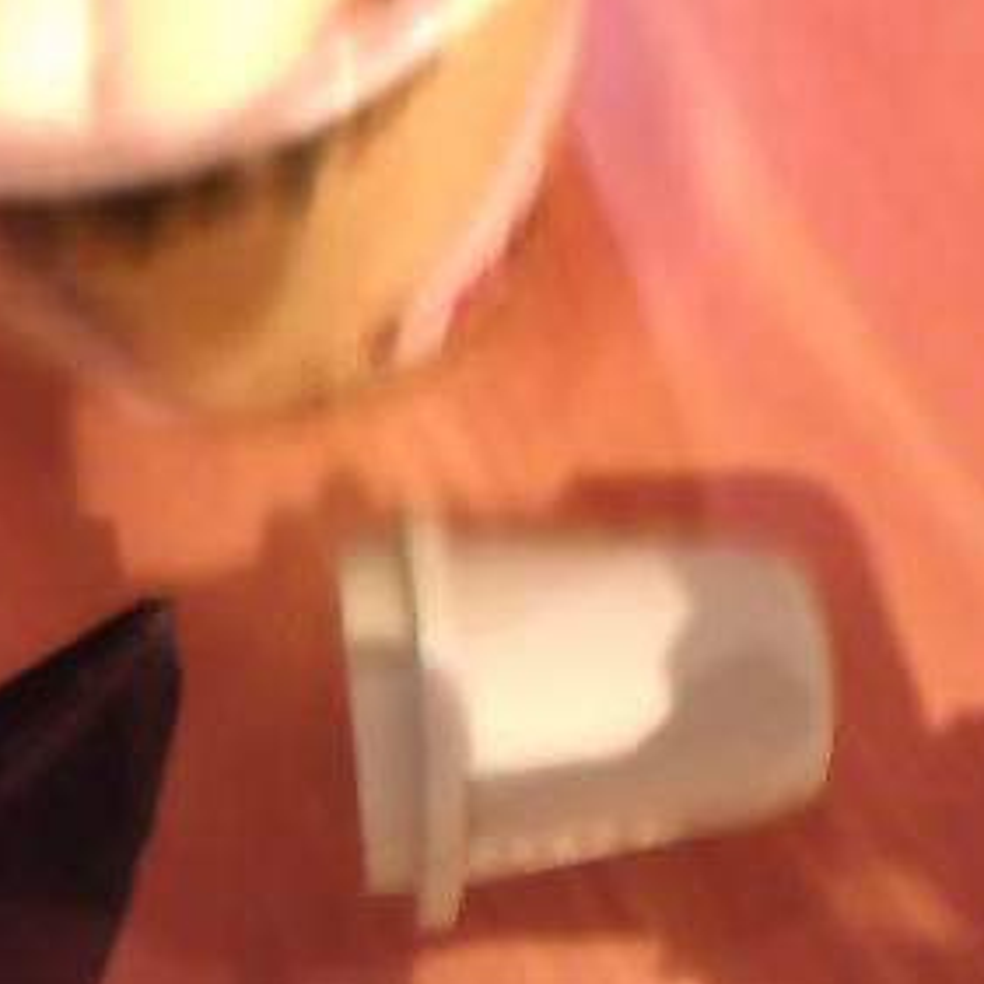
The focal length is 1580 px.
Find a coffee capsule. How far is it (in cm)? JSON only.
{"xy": [583, 705], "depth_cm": 14.0}
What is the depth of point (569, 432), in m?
0.177
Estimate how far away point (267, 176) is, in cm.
10.9
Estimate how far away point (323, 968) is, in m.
0.159
